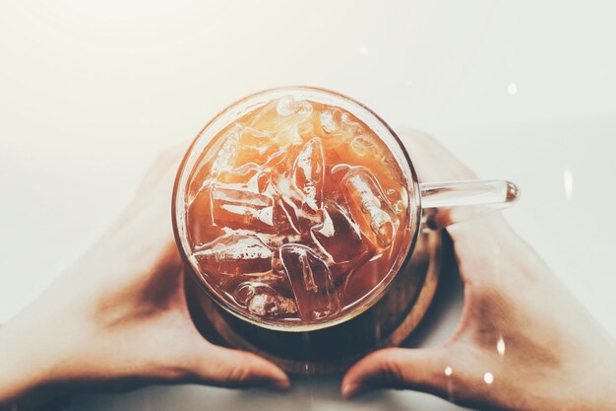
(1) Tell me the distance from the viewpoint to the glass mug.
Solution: About 0.311 m from the camera.
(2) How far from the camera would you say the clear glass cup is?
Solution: The depth is 0.315 m.
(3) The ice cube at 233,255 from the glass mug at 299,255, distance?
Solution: Estimated: 0.025 m.
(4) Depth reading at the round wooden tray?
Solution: I'd estimate 0.353 m.
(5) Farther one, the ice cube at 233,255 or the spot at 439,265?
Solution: The spot at 439,265.
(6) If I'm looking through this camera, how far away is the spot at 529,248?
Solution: 0.372 m or so.
